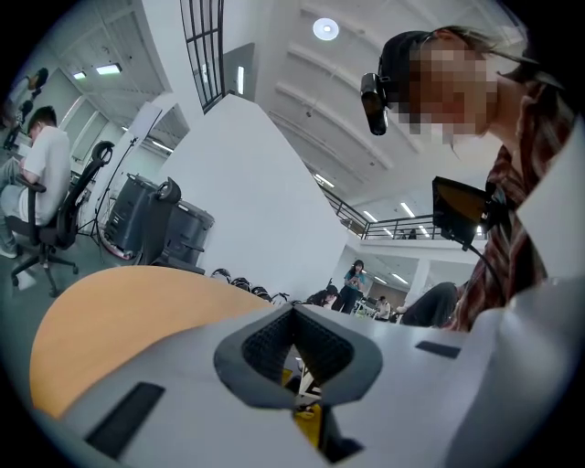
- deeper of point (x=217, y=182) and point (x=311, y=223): Point (x=311, y=223)
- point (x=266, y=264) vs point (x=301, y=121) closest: Point (x=266, y=264)
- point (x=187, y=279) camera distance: 0.62 metres
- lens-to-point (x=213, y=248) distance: 2.19 metres
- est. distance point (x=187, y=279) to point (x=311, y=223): 2.45 metres
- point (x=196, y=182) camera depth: 2.19 metres
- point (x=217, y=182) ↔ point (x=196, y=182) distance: 0.40 metres
